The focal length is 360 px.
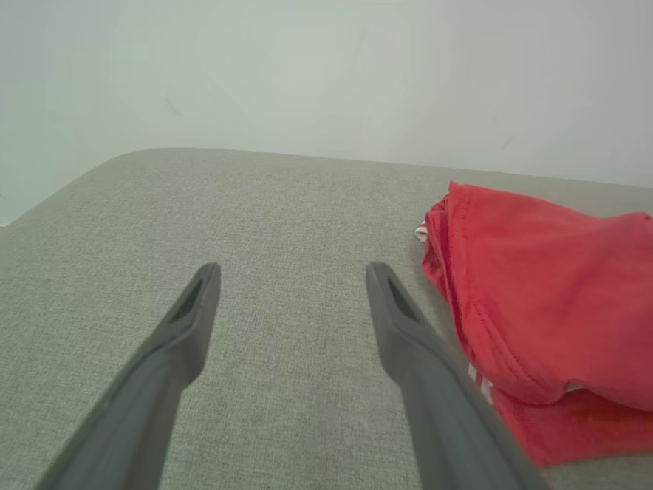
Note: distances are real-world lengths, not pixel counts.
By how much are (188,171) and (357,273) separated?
258 mm

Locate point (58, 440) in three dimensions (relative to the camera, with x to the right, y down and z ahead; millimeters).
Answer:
(-132, 96, 154)

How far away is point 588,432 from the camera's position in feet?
0.577

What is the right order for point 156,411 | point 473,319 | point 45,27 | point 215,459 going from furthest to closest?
point 45,27 → point 473,319 → point 215,459 → point 156,411

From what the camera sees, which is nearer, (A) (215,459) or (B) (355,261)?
(A) (215,459)

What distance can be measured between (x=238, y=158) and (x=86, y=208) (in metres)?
0.192

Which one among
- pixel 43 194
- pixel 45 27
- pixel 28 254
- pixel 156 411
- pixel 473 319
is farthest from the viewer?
pixel 43 194

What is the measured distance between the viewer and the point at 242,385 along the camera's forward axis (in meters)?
0.189

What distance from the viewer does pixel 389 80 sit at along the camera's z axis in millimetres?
598

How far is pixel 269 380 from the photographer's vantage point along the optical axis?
7.61 inches

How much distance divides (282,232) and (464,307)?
154 mm

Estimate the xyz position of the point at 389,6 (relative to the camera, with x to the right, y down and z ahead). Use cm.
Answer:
(9.3, -35.2, 54.7)

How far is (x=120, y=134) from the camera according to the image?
645mm

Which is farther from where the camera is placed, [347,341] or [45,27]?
[45,27]

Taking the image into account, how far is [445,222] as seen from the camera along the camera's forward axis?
10.11 inches

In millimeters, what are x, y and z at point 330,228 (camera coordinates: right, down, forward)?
(3, -14, 310)

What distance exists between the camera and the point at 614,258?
0.809 ft

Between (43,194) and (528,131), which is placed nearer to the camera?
(528,131)

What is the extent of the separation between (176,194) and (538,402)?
0.337 metres

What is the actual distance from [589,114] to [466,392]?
0.712 metres

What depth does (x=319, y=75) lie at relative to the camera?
596 mm

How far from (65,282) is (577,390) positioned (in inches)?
12.84

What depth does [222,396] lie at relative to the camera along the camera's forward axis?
0.183 m
